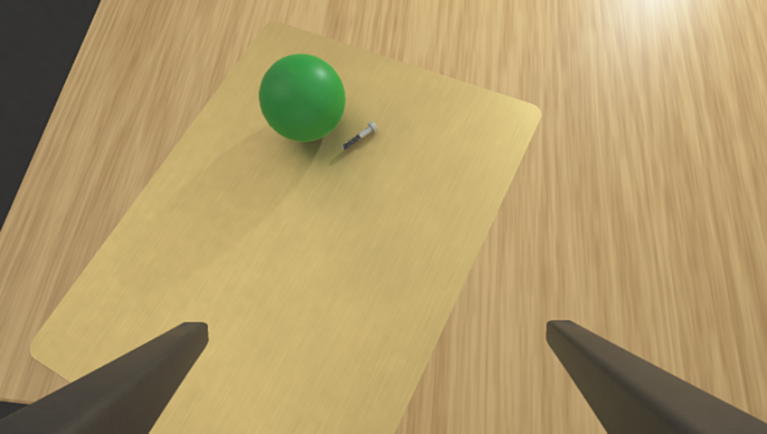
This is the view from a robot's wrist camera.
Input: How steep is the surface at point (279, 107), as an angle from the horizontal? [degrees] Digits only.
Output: 50
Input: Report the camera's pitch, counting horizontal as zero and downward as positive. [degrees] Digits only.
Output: 65
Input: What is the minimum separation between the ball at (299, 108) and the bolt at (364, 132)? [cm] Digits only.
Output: 1.3
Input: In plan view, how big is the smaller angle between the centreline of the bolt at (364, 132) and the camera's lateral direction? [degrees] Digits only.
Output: 37
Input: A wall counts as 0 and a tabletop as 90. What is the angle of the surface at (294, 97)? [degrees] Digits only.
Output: 54
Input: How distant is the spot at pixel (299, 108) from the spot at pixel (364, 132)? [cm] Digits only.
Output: 6.3
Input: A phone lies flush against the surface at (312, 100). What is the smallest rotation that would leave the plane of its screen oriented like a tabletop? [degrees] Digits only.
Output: 49
